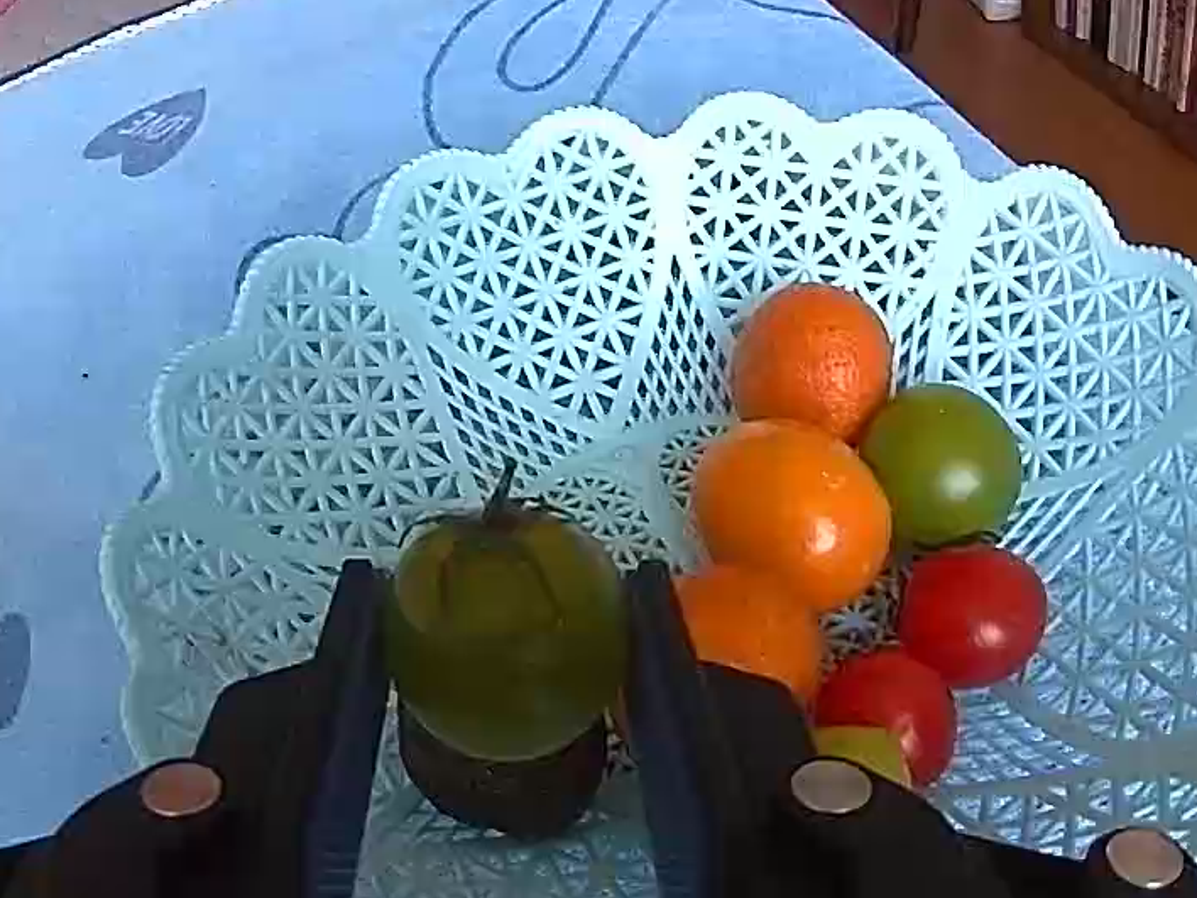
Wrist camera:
Prompt: What should the robot do to move the lattice basket at (540, 305) to where the green fruit at (502, 626) is? Give the distances along the camera's left/right, up/down and forward/back.
A) left 0.4 in, then down 1.5 in, then back 6.0 in
B) left 0.4 in, then up 1.5 in, then back 6.0 in
Response: A) left 0.4 in, then down 1.5 in, then back 6.0 in

Prompt: Is the green fruit at (502, 626) too wide for a parallel gripper with a 0.48 in stroke?
A) No
B) Yes
Response: B) Yes

